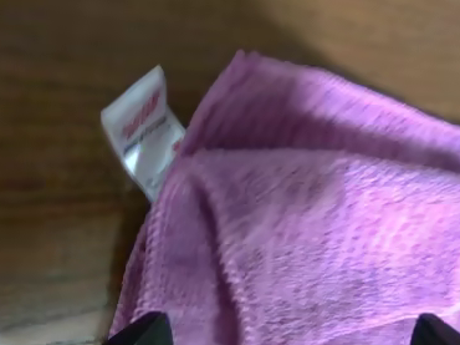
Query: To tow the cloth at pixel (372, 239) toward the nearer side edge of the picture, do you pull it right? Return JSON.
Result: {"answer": "yes"}
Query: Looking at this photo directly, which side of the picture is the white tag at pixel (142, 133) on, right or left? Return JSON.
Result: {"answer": "left"}
